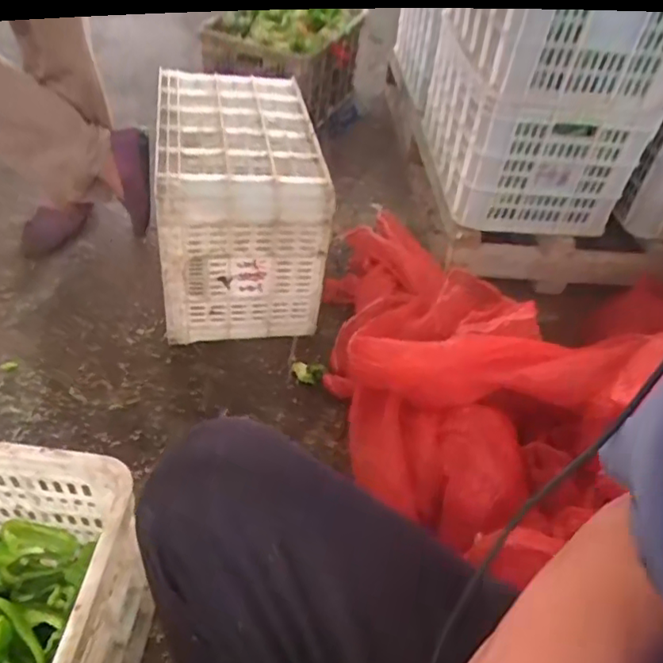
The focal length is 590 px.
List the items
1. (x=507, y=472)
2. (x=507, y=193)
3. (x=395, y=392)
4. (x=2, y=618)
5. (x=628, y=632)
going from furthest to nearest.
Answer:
(x=507, y=193) > (x=395, y=392) > (x=507, y=472) > (x=2, y=618) > (x=628, y=632)

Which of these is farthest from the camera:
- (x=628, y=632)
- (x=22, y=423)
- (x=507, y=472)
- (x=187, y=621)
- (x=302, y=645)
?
(x=22, y=423)

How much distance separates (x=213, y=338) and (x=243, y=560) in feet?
2.482

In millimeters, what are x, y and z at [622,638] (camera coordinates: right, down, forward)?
(158, 166, 318)

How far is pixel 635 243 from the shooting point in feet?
4.462

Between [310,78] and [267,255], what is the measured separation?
102.1 centimetres

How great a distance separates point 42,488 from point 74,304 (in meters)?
0.620

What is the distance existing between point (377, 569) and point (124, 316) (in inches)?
35.35

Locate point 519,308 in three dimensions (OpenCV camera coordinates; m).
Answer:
(0.346, -0.043, 1.085)

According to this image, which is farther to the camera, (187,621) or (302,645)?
(187,621)

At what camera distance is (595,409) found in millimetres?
874

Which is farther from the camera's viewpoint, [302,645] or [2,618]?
[2,618]

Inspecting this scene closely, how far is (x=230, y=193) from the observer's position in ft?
2.952

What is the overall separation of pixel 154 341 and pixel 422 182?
2.431ft

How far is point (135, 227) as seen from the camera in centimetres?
128.3

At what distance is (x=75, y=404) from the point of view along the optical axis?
1004 mm

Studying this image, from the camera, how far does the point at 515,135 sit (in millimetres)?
1138

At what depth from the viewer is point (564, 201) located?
127.4 centimetres

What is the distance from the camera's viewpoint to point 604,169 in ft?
4.172

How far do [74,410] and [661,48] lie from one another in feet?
4.282

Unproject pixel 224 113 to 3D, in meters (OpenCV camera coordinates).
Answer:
(-0.204, -0.419, 1.126)

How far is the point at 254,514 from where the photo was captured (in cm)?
39.9

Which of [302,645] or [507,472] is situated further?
[507,472]
